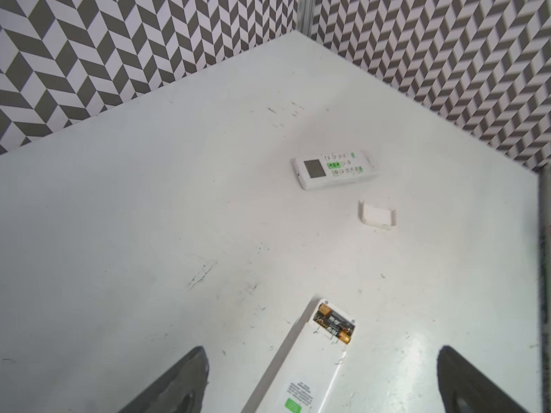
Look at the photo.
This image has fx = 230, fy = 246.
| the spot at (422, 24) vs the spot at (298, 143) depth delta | 84 millimeters |
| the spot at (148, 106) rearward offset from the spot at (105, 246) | 144 millimeters |
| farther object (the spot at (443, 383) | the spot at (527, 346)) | the spot at (527, 346) |
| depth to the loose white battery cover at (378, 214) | 345 millimeters |
